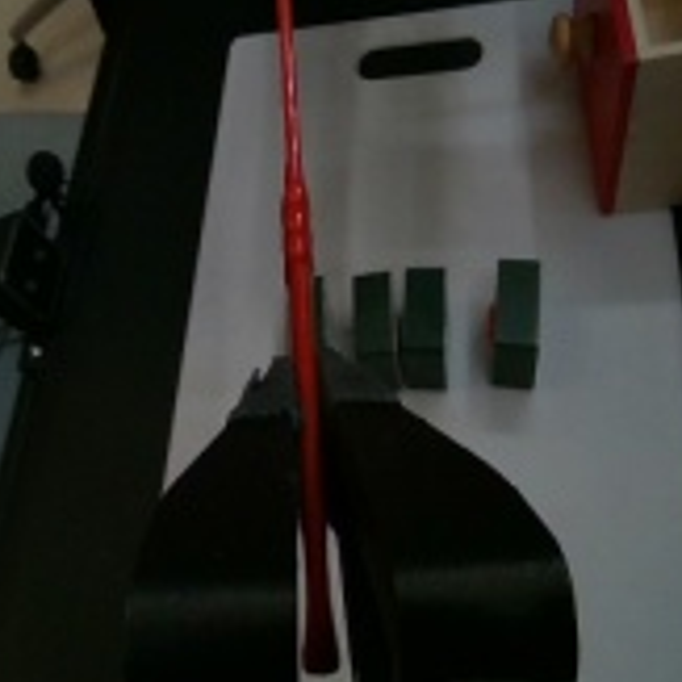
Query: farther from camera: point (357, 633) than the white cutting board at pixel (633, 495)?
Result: No
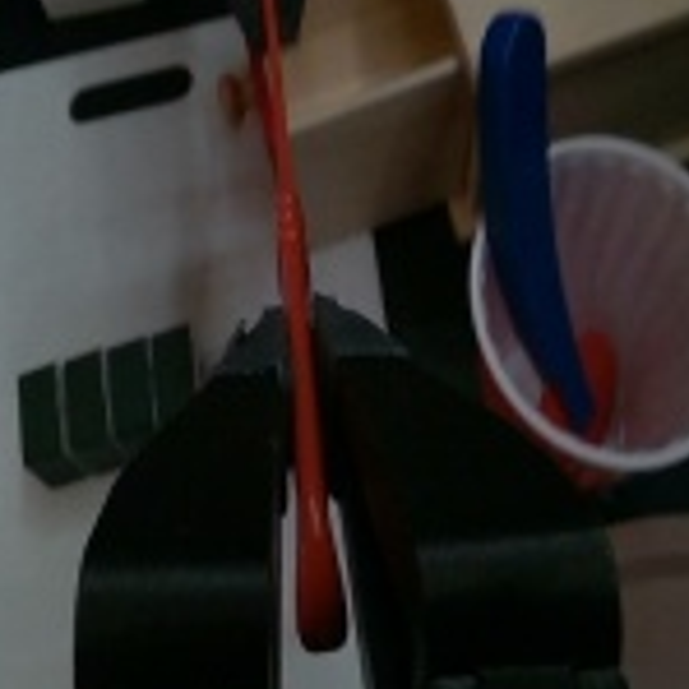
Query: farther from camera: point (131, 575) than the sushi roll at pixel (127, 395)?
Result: No
